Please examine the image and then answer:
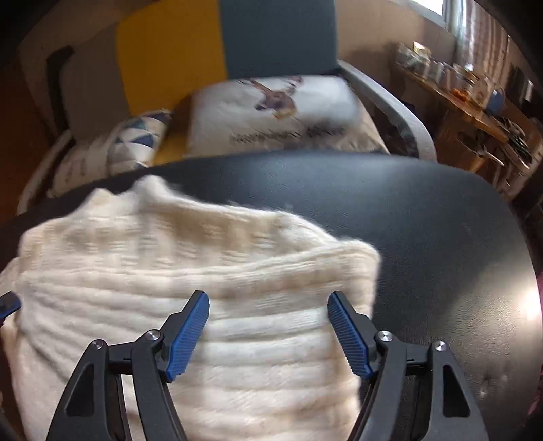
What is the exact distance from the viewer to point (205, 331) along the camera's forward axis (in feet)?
0.382

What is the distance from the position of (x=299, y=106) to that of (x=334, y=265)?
424 millimetres

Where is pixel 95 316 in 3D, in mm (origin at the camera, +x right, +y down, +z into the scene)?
(-139, 66, 118)

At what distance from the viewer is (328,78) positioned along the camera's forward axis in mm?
431

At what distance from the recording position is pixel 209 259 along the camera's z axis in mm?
142

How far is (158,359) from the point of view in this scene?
6.0cm

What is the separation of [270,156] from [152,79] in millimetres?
605

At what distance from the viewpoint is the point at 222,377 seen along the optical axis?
0.338 feet

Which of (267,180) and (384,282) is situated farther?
(267,180)

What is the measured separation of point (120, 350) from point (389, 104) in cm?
50.9

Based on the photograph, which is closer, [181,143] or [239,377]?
[239,377]

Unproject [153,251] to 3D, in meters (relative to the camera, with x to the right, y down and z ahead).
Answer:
(-0.088, 0.012, 0.147)

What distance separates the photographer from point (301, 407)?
90 millimetres

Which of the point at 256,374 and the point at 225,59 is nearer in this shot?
the point at 256,374

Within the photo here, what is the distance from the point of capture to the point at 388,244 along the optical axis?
0.155m

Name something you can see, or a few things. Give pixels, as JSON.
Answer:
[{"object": "cluttered wooden shelf", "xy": [475, 102]}]

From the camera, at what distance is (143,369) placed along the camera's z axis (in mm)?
51

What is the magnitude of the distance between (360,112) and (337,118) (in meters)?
0.069
